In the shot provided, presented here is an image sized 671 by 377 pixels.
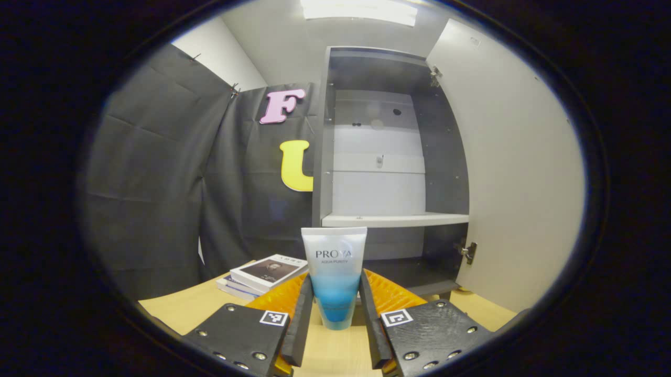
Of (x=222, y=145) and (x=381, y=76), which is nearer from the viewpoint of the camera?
(x=381, y=76)

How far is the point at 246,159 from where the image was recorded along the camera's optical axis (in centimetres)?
23.7

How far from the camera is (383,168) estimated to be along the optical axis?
0.167m

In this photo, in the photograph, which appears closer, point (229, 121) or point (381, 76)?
point (381, 76)

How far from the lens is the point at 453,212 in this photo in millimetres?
107

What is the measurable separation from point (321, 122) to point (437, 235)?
0.147 m

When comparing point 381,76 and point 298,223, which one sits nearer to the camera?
point 381,76

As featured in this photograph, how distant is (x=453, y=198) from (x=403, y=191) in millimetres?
58

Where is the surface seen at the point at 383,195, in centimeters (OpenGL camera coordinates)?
(4.9, -0.5, -16.3)

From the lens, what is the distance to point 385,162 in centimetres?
16.8

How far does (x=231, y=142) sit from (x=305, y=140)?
0.435ft

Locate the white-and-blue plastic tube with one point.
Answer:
[335, 277]

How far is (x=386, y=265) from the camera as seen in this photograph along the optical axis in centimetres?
13.9

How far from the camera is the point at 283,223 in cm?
22.2

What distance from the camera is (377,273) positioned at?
12.5cm

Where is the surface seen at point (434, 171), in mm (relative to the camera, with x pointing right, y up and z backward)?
(98, 21, -144)

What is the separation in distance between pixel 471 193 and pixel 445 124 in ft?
0.244

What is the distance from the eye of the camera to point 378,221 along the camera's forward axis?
0.271 feet
